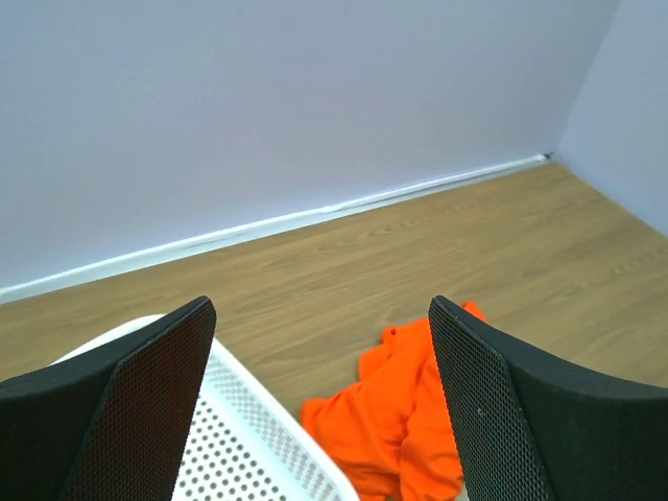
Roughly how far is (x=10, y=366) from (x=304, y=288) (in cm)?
39.0

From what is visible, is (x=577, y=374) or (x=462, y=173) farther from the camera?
(x=462, y=173)

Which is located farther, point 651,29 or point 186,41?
point 651,29

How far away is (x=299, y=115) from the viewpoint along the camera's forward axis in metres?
0.623

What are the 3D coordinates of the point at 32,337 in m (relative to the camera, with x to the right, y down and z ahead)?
(-0.410, 0.109, 0.544)

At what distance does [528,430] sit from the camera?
0.074 metres

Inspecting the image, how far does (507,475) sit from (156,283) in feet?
2.030

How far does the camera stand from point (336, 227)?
2.376 feet

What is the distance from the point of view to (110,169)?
562mm

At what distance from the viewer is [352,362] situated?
0.531 m

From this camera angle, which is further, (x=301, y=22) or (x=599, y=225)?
(x=599, y=225)

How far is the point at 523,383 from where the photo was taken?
0.252 ft

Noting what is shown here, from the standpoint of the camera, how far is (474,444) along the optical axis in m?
0.104

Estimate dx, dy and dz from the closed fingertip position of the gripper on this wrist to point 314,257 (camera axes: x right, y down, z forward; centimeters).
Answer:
(-3.1, -1.5, 51.9)

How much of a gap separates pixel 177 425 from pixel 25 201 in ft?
1.915

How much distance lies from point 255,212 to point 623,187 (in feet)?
2.381

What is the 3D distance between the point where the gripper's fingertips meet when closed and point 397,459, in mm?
347

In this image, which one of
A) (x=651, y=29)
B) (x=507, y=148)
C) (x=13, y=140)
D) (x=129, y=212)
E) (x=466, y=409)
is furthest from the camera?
(x=507, y=148)

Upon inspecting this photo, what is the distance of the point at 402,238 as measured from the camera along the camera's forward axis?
0.705 metres

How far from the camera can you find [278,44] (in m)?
0.543

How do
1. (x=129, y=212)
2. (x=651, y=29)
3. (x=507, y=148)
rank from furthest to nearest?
(x=507, y=148), (x=651, y=29), (x=129, y=212)

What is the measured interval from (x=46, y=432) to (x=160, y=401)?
0.136 feet

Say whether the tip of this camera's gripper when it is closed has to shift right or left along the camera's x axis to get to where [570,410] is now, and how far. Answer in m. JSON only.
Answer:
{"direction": "right", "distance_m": 0.041}

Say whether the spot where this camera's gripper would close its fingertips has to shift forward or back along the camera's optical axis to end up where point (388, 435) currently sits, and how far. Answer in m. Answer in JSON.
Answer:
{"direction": "forward", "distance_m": 0.288}

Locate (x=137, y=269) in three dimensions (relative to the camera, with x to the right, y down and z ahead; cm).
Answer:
(-31.4, 2.1, 63.8)

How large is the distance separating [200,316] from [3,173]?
0.550 metres

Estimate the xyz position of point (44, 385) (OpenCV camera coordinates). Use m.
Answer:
(-0.051, 0.023, 0.070)
